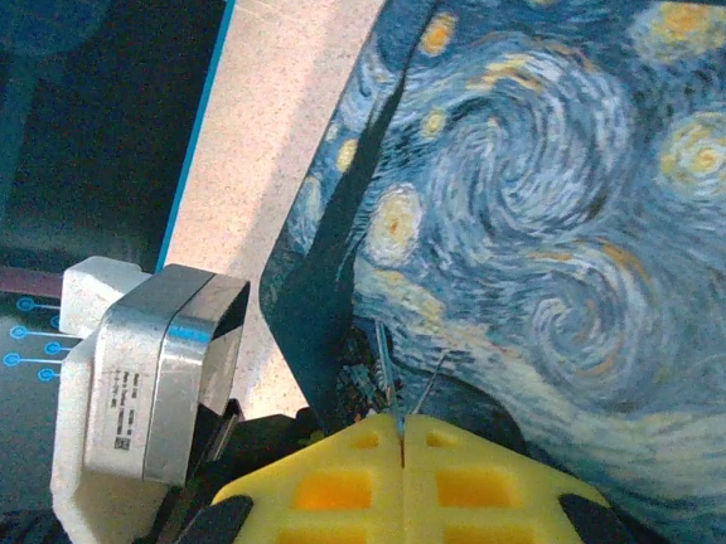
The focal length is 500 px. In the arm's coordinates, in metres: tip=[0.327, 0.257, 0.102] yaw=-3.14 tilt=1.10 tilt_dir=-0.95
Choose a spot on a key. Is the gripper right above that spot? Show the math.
Key: at (383, 351)
Going straight down, the gripper lands at: (462, 440)
Gap right in the image ~ -0.025 m
Gap up in the image ~ 0.022 m
Image right, in the arm's axes = (cos(yaw), sin(yaw)) = (cos(-3.14), sin(-3.14)) = (-1.000, -0.002)
Image up, in the arm's axes = (-sin(yaw), cos(yaw)) = (0.002, -1.000)
Move = gap right * image right + gap up * image up = -0.025 * (-1.000, -0.002) + 0.022 * (0.002, -1.000) = (0.025, -0.022) m
New position = tip + move = (0.327, 0.257) + (0.025, -0.022) = (0.352, 0.235) m
Distance to move = sqrt(0.025**2 + (-0.022)**2) = 0.033 m
Lined up (within 0.02 m)? 0.033 >= 0.02, so no
